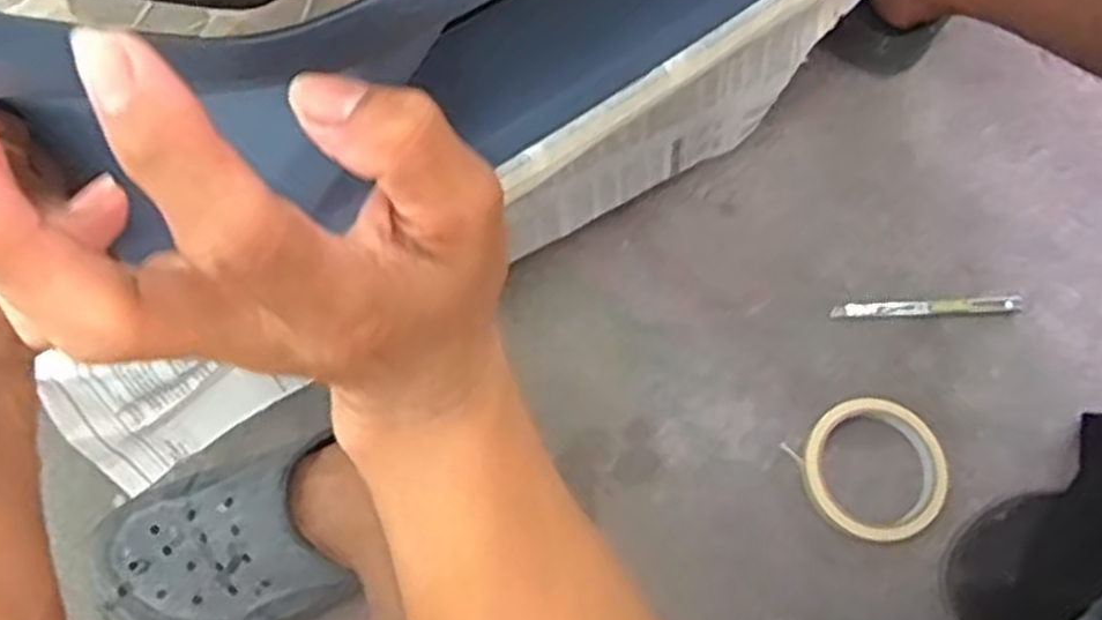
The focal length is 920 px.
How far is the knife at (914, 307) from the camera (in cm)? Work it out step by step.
Edges: (830, 312), (1023, 303)
Actual span across the view ≈ 14.7 cm
Span in pixels = √((1023 - 830)² + (312 - 303)²) = 193 px
Distance = focal length × actual span / span in pixels = 920 × 14.7 / 193 = 70.1 cm
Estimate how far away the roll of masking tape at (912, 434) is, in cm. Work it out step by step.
Edges: (826, 410), (922, 530)
Actual span across the view ≈ 10.9 cm
Span in pixels = √((922 - 826)² + (530 - 410)²) = 154 px
Distance = focal length × actual span / span in pixels = 920 × 10.9 / 154 = 65.1 cm
